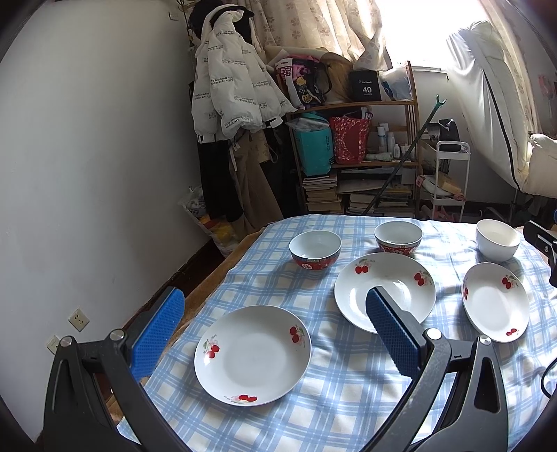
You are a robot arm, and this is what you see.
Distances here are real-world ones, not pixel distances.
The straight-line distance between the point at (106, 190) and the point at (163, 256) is 48.4 centimetres.
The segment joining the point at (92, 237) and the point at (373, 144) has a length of 149.8 centimetres.
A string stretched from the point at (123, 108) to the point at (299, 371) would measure 122.4 centimetres.
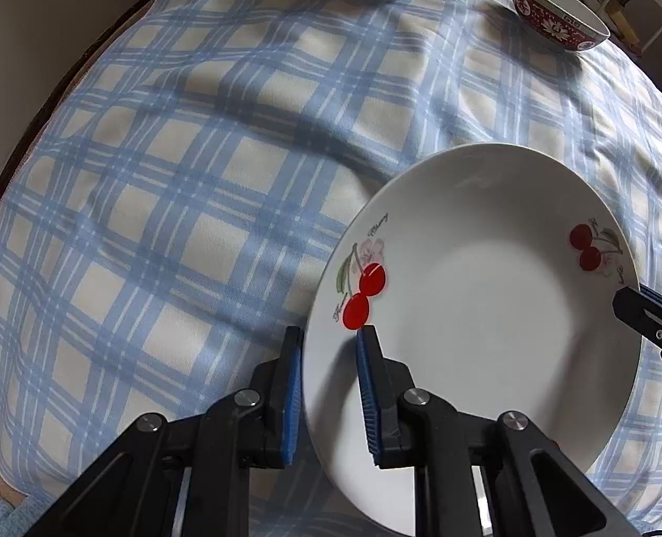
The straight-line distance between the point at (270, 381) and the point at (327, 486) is 8.7 centimetres.
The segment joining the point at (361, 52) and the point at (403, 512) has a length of 24.8 centimetres.
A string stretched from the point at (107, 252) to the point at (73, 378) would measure 7.6 centimetres.
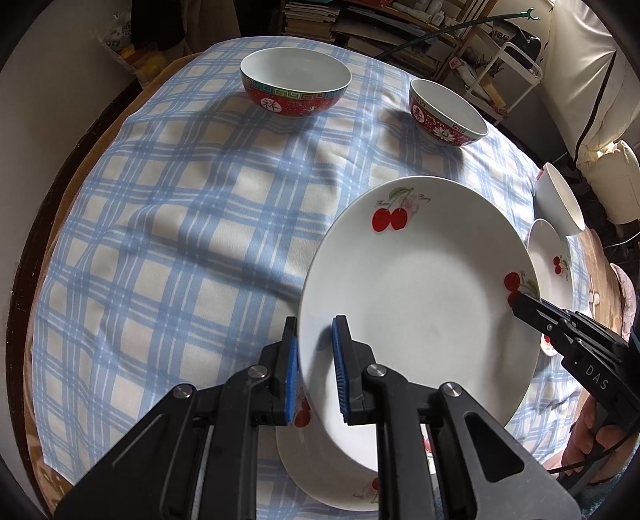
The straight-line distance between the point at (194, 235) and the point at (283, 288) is 7.7 centimetres.
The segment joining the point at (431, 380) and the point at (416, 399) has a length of 8.5 centimetres.
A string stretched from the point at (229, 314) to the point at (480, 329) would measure 18.3 centimetres.
